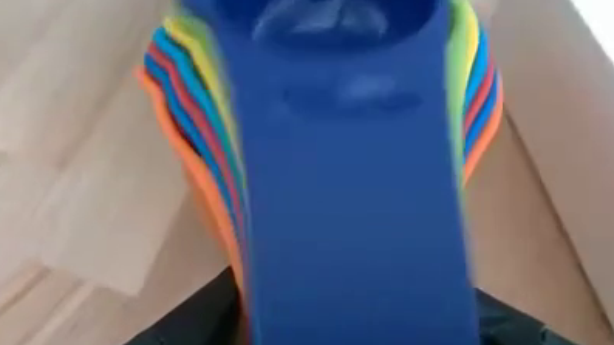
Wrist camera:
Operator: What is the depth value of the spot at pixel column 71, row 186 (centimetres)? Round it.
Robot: approximately 17 cm
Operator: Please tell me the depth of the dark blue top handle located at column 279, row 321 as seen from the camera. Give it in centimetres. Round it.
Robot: approximately 7 cm
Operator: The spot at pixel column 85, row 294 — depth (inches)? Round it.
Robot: approximately 6 in
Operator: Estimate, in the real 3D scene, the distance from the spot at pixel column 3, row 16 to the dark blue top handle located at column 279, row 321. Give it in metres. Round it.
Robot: approximately 0.22 m
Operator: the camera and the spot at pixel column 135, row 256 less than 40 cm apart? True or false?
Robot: true
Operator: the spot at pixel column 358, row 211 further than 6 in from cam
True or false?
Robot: false
